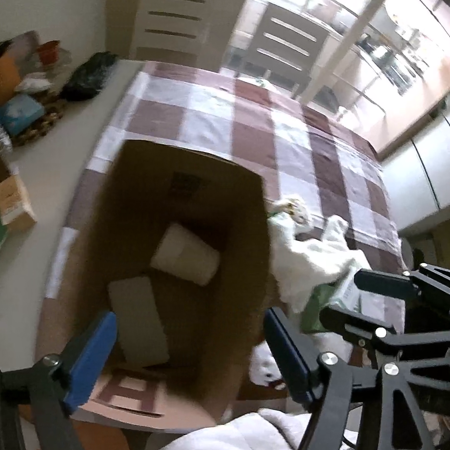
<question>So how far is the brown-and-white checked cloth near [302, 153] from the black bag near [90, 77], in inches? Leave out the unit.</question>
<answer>20.9</answer>
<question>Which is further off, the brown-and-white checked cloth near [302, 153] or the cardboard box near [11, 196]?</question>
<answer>brown-and-white checked cloth</answer>
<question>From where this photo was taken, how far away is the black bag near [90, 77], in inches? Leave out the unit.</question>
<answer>16.0</answer>
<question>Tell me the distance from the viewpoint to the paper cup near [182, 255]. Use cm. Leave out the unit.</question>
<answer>28.1</answer>
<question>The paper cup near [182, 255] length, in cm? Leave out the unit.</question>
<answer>7.7</answer>
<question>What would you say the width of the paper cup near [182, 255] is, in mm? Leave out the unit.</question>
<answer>54</answer>
